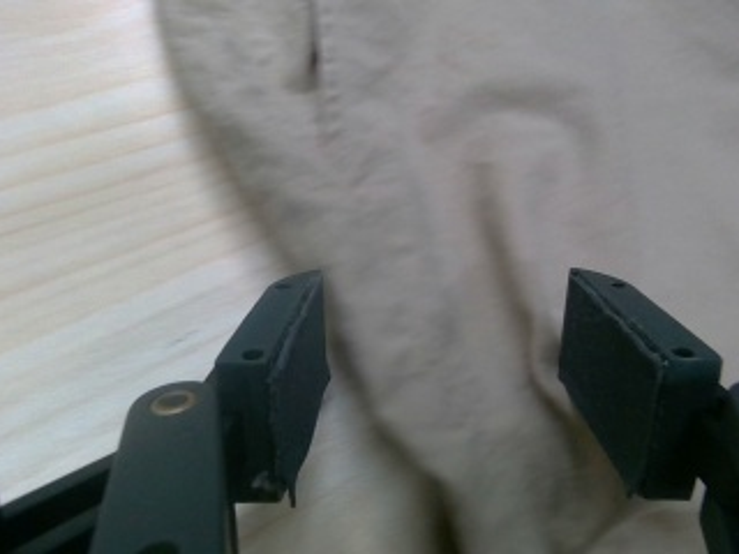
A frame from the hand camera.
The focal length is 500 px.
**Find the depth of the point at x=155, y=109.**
15 cm

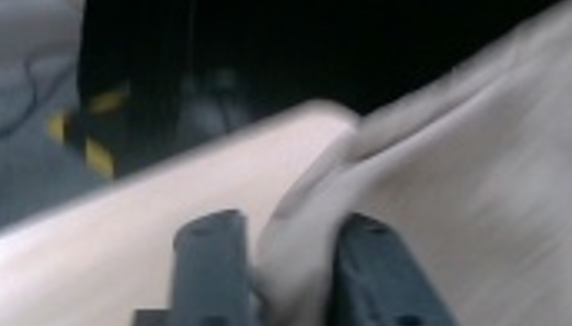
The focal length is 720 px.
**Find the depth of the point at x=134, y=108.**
168 cm

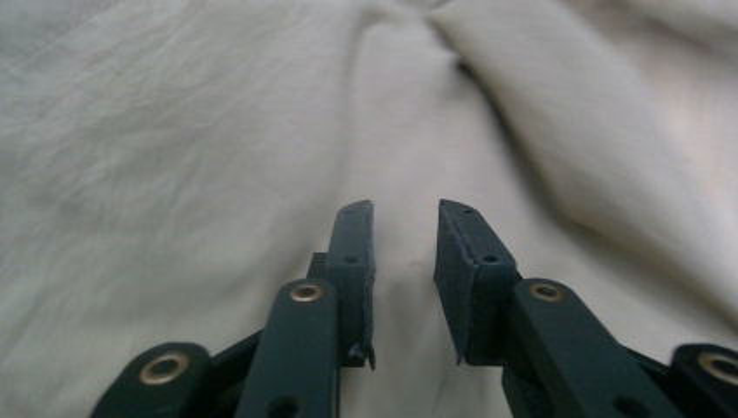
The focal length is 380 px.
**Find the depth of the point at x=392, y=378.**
10 cm

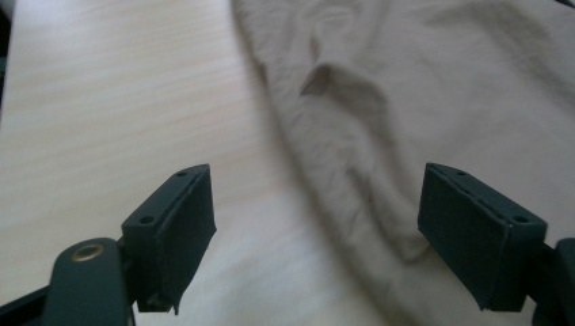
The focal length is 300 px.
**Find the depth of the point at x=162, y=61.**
22 cm

